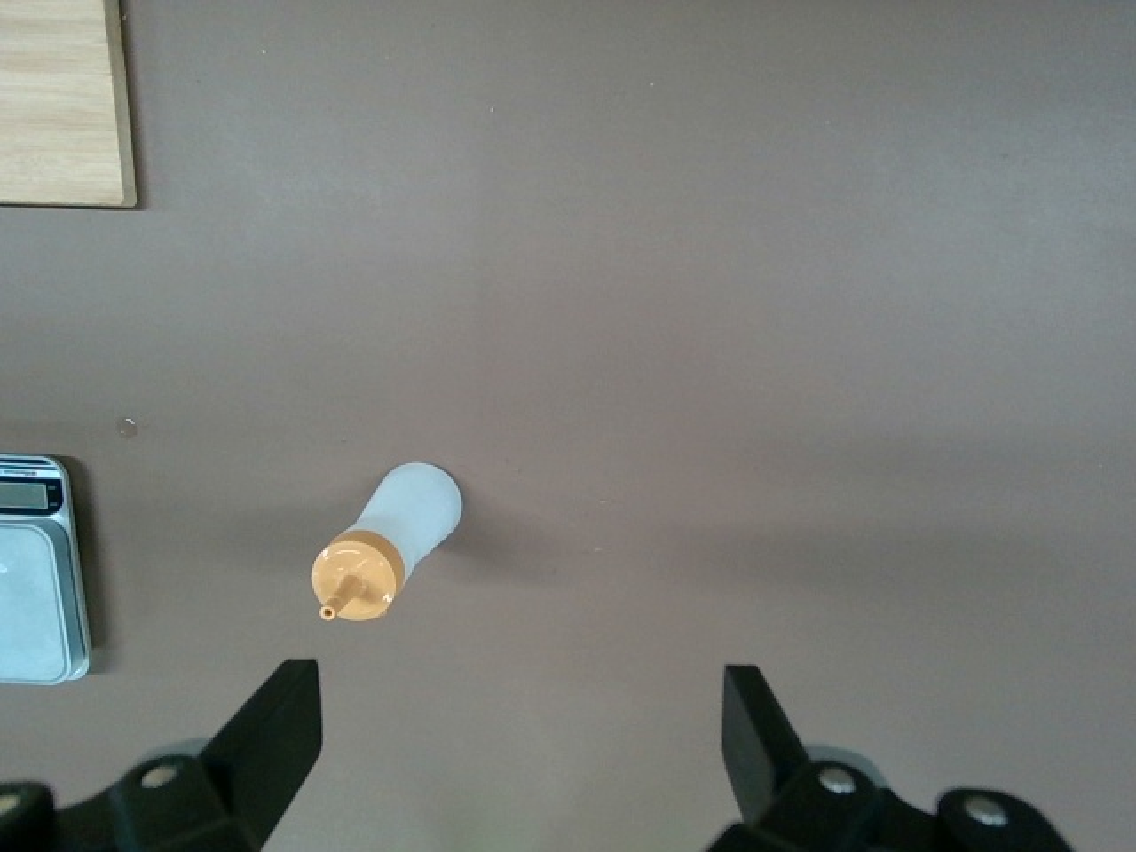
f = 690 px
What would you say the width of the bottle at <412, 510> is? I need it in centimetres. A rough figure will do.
Roughly 5 centimetres

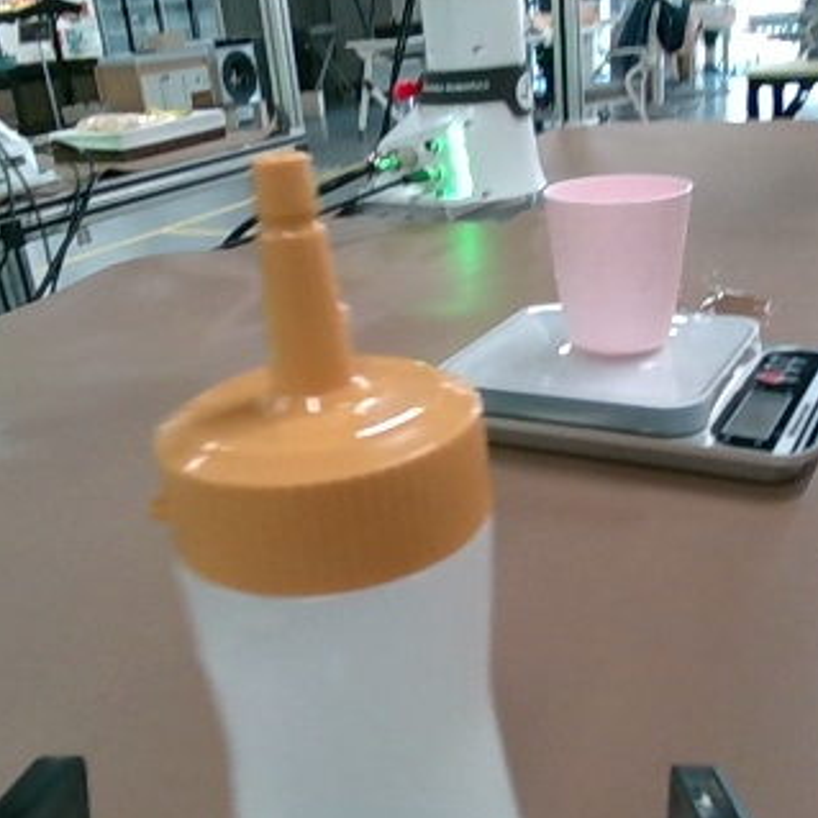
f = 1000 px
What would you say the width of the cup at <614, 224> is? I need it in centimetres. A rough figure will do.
Roughly 6 centimetres

